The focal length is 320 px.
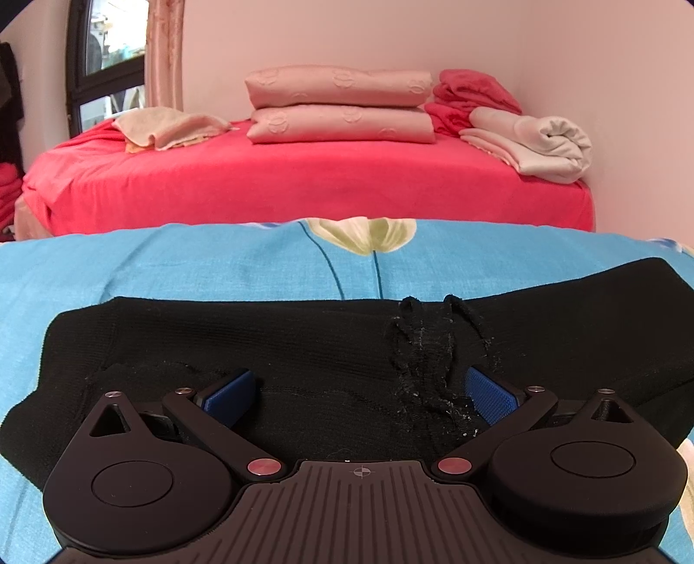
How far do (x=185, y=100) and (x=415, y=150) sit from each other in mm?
1063

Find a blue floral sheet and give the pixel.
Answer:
(173,260)

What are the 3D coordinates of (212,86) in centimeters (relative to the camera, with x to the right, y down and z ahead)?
(-61.6, -86.0, 105.3)

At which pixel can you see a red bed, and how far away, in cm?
(303, 182), 66.2 cm

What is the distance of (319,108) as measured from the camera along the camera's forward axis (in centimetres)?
70.7

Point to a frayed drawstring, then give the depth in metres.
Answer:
(416, 347), 0.154 metres

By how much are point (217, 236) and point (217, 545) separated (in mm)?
284

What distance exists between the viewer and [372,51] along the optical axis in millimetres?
1033

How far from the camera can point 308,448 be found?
0.112 meters

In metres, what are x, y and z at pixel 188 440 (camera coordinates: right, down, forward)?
(-0.048, 0.042, 0.075)

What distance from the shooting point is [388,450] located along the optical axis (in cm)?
11.3

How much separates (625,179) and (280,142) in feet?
3.033

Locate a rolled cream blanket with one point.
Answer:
(538,143)

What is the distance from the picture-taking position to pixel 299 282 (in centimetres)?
22.7

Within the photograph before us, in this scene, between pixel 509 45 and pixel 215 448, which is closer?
pixel 215 448

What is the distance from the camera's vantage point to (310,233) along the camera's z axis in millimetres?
287

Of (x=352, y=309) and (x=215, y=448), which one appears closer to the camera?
(x=215, y=448)

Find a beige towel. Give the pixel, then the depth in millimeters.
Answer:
(169, 126), 769 millimeters

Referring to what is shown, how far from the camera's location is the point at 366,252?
0.259 m

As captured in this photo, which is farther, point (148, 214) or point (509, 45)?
point (509, 45)

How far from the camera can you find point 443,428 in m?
0.121

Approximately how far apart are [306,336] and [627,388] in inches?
7.41
